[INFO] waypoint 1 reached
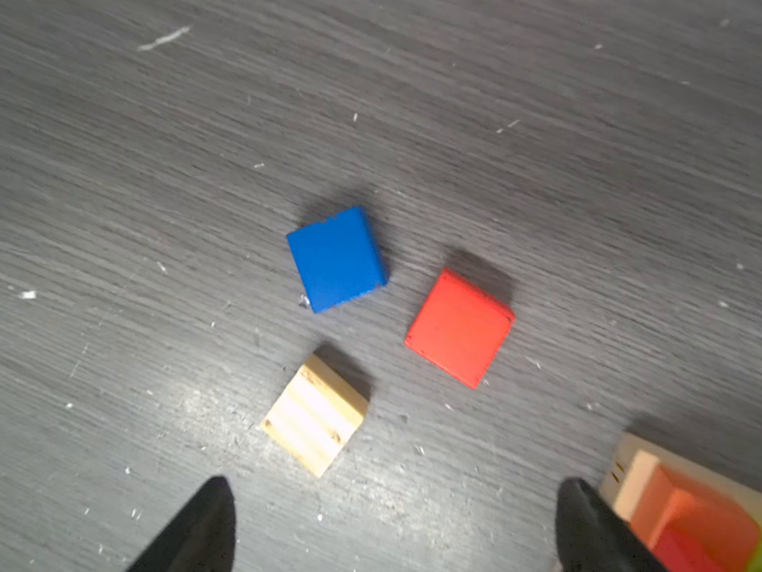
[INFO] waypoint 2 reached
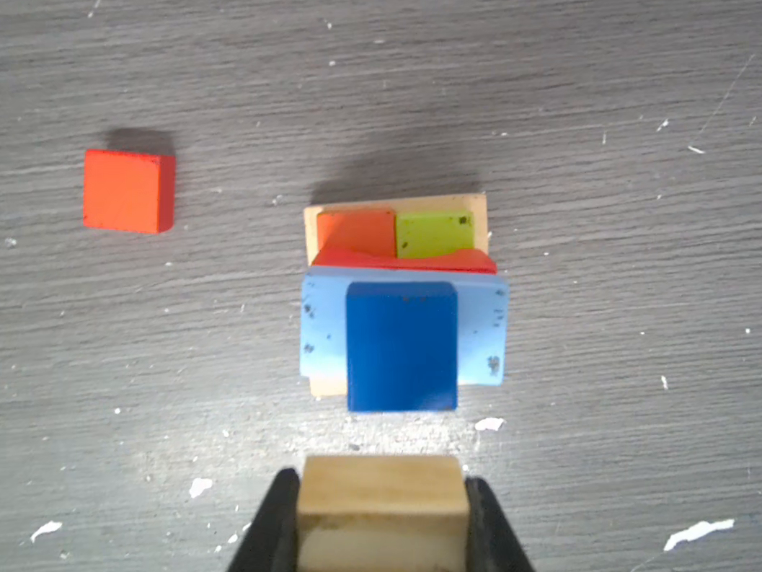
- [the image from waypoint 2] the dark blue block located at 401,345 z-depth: 0.127 meters
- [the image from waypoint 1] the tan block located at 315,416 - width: 0.030 meters
